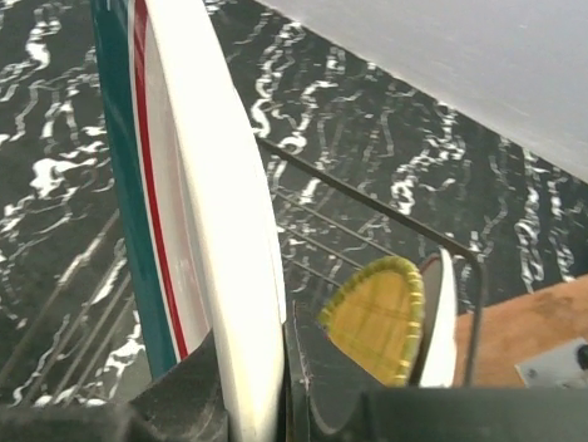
Relative to the point at (38,379), how far back does the point at (552,42) sit? In cm, please. Answer in a sentence.
It's 24.7 cm farther away.
Relative to the point at (441,240), how far back does the point at (559,165) sit? In cm, please. Answer in a sentence.
It's 14.5 cm farther away.
Relative to the point at (576,355), how far back does the point at (489,18) sit? In cm, please. Answer in a sentence.
It's 11.8 cm farther away.
What's the camera depth reading for the point at (49,128)? In cm, please. Answer in a sentence.
The depth is 47.3 cm.
Measure how far the point at (489,18) and the point at (441,240) are from each other. In cm, please. Tell me briefly.
Roughly 25.4 cm.
Checking: how far is the point at (49,128) from the point at (552,42)? In cm, please. Answer in a sentence.
My estimate is 53.2 cm.
